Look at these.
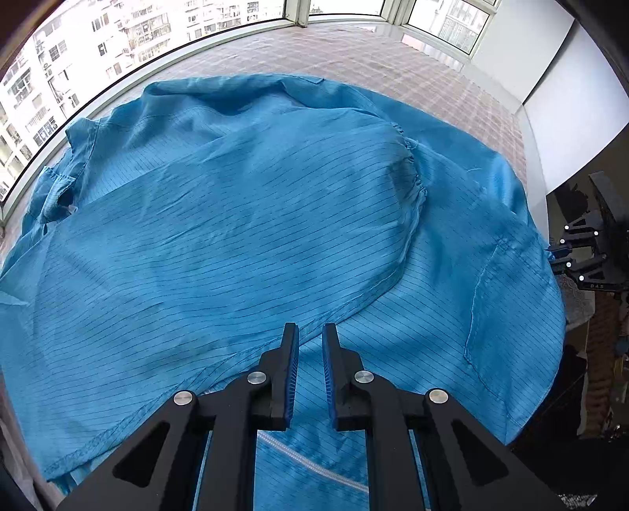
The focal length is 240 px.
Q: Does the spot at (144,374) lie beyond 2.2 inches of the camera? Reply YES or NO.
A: YES.
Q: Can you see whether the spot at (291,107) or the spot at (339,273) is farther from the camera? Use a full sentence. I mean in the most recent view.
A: In terms of distance to the camera, between the spot at (291,107) and the spot at (339,273) the larger belongs to the spot at (291,107).
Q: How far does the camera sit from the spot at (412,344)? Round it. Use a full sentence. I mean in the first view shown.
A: The range from the camera to the spot at (412,344) is 6 inches.
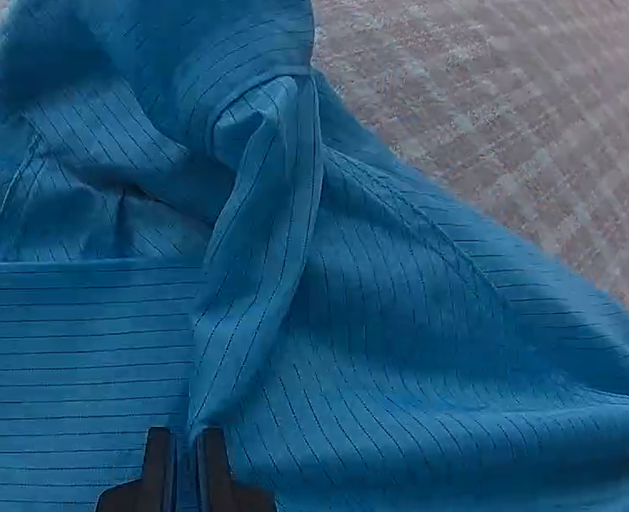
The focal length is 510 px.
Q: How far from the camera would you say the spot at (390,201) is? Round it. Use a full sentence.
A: In this image, the depth of the spot at (390,201) is roughly 7 inches.
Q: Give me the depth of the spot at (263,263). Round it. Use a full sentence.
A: Relative to the camera, the spot at (263,263) sits at a depth of 6 inches.
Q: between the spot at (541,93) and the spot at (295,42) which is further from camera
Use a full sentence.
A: Between the spot at (295,42) and the spot at (541,93), the one that lies farther from the camera is the spot at (541,93).
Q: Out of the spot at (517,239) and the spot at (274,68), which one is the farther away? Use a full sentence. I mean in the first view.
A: From the camera's viewpoint, the farther of the spot at (517,239) and the spot at (274,68) is the spot at (274,68).
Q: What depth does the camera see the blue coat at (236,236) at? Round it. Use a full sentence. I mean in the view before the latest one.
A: The blue coat at (236,236) is at a depth of 6 inches.
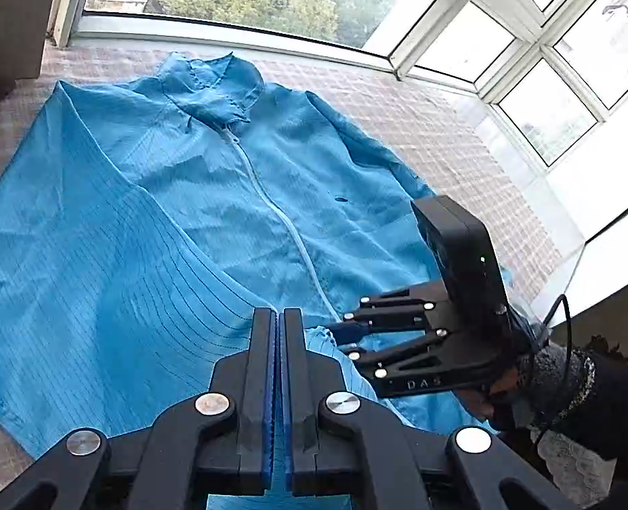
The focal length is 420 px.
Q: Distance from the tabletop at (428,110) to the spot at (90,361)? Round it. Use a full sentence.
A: The Euclidean distance from the spot at (90,361) to the tabletop at (428,110) measures 38 inches.
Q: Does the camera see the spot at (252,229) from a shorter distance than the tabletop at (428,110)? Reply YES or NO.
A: YES.
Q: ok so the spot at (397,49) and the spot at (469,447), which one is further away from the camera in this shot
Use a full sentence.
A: Of the spot at (397,49) and the spot at (469,447), the more remote from the camera is the spot at (397,49).
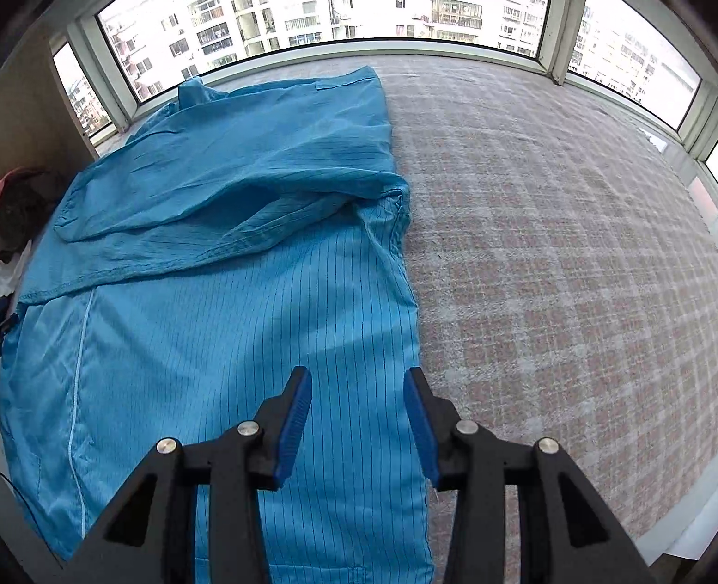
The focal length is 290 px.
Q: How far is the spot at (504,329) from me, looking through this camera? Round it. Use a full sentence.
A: The spot at (504,329) sits 6 inches from the camera.
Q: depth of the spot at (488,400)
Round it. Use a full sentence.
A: In camera coordinates, the spot at (488,400) has a depth of 6 inches.
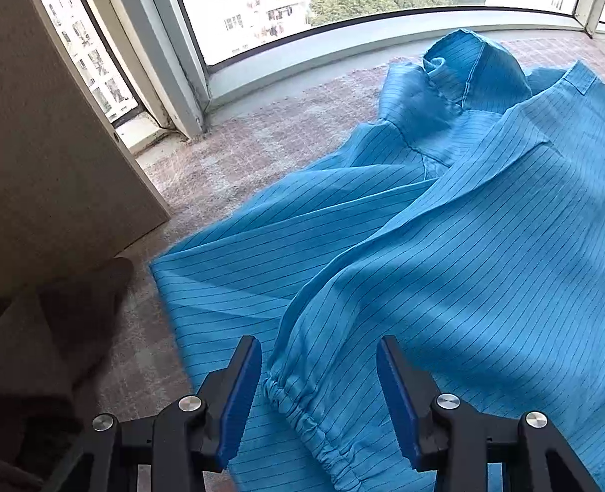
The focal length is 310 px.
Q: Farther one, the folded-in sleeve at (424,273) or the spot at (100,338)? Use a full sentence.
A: Between the spot at (100,338) and the folded-in sleeve at (424,273), the one that lies farther from the camera is the spot at (100,338).
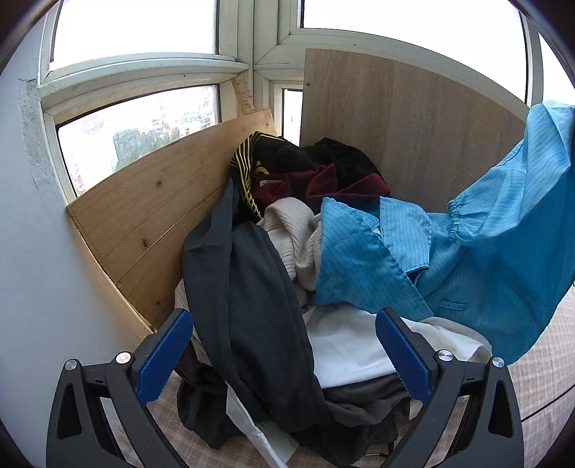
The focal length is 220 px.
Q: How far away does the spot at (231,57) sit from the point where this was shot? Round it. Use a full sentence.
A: The camera is separated from the spot at (231,57) by 12 inches.
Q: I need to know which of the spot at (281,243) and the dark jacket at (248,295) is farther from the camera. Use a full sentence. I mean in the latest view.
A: Between the dark jacket at (248,295) and the spot at (281,243), the one that lies farther from the camera is the spot at (281,243).
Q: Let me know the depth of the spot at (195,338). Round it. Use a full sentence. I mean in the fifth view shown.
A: The scene depth at the spot at (195,338) is 6 inches.
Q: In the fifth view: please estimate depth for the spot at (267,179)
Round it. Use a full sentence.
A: By my estimate, the spot at (267,179) is 8 inches from the camera.
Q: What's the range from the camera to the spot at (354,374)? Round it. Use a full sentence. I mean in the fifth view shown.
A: The camera sees the spot at (354,374) at a depth of 5 inches.
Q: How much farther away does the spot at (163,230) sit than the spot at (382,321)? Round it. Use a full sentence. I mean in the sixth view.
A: The front-to-back separation from the spot at (382,321) back to the spot at (163,230) is 5 inches.
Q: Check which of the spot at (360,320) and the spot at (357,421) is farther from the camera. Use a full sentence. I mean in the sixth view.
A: Out of the spot at (360,320) and the spot at (357,421), the one further from the camera is the spot at (360,320).
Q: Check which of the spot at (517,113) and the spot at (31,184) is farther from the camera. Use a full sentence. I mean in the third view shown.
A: Comparing the spot at (517,113) with the spot at (31,184), the object at greater depth is the spot at (517,113).
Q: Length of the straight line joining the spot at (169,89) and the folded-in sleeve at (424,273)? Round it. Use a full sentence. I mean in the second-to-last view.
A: The Euclidean distance from the spot at (169,89) to the folded-in sleeve at (424,273) measures 9 inches.
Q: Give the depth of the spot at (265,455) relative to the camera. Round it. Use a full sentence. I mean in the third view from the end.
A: The camera is separated from the spot at (265,455) by 3 inches.
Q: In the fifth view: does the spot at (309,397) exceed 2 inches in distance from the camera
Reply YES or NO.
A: YES.
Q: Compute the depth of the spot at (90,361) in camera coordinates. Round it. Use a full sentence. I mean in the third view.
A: In camera coordinates, the spot at (90,361) has a depth of 11 inches.
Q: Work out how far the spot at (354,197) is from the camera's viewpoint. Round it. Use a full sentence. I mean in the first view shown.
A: Relative to the camera, the spot at (354,197) sits at a depth of 7 inches.
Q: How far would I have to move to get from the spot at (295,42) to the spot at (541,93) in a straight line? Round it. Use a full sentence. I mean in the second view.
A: In the real scene, the spot at (295,42) and the spot at (541,93) are separated by 9 inches, point to point.
